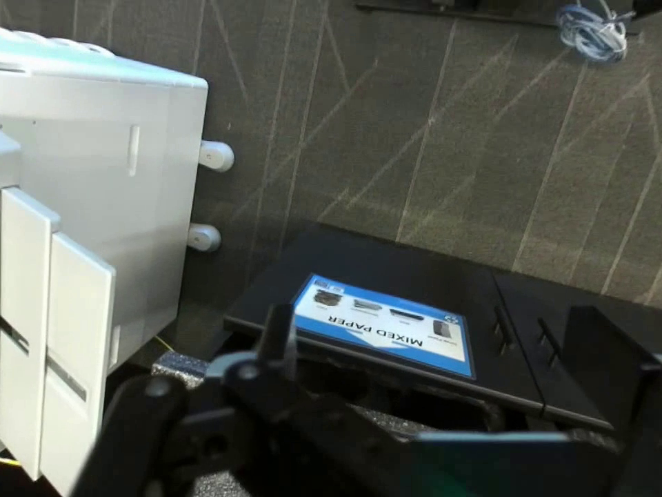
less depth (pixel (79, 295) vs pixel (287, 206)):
Pixel (79, 295)
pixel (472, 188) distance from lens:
1279 millimeters
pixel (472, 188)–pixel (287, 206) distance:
496 millimeters
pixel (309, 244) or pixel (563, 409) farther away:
Pixel (309, 244)
